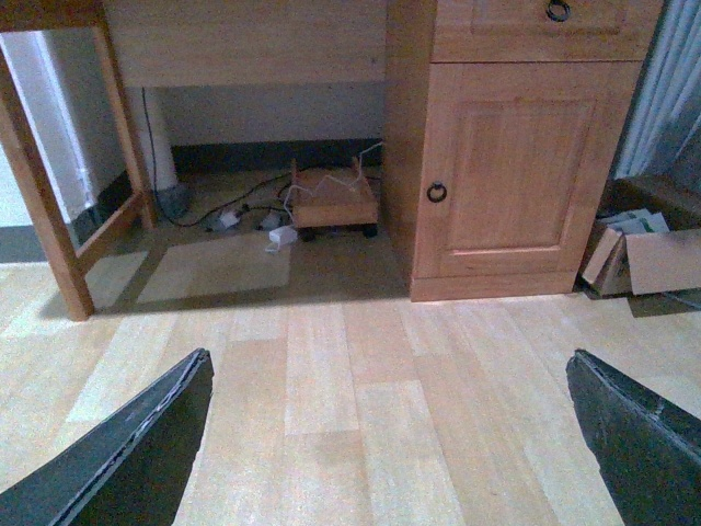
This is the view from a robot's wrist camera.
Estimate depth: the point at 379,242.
131cm.

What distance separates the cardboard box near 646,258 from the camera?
94cm.

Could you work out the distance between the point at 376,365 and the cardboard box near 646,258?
63cm.

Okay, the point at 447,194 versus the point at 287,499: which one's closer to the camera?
The point at 287,499.

